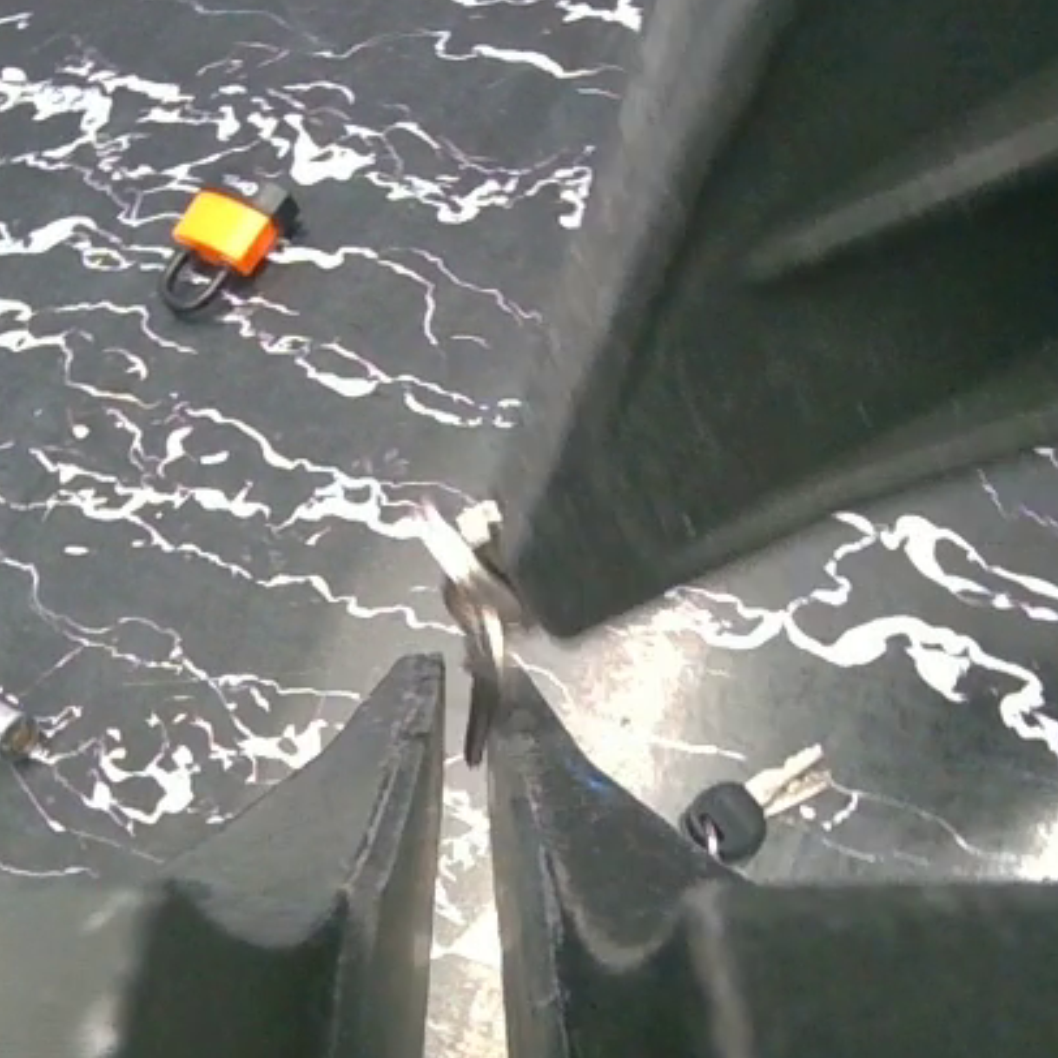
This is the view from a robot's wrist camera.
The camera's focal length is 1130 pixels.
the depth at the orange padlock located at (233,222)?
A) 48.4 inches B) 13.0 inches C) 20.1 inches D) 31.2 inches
C
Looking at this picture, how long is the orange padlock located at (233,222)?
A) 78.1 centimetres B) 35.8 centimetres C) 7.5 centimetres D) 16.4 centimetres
C
